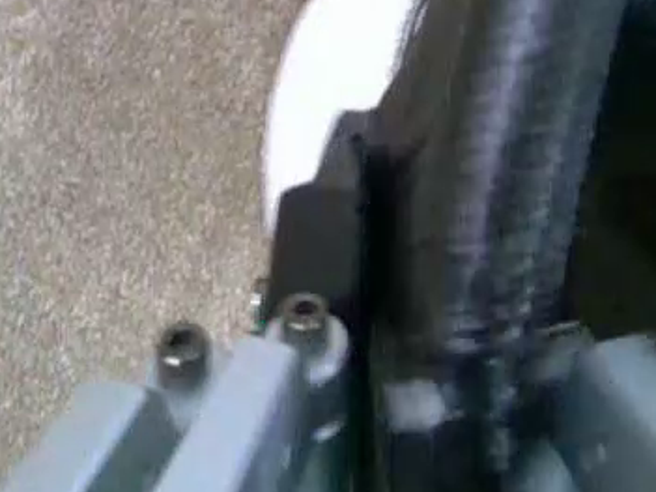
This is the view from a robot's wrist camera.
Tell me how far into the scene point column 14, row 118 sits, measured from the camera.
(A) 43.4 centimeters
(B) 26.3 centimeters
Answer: (B)
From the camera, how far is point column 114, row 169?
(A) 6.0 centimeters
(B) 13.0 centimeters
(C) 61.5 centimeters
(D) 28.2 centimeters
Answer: (D)
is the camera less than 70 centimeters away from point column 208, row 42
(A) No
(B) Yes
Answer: (B)
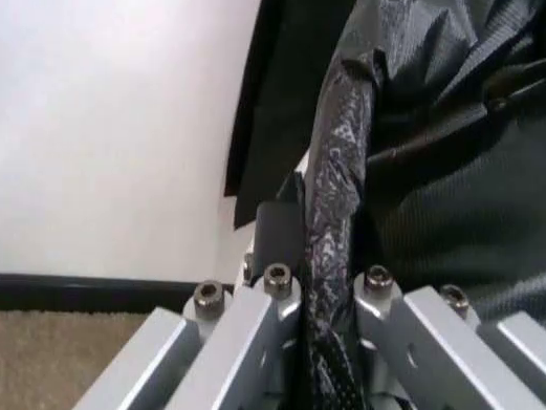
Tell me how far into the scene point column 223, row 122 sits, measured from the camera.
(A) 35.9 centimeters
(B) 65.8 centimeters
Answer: (A)
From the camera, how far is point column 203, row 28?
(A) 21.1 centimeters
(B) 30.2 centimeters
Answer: (B)
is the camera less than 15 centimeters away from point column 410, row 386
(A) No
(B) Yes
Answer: (B)
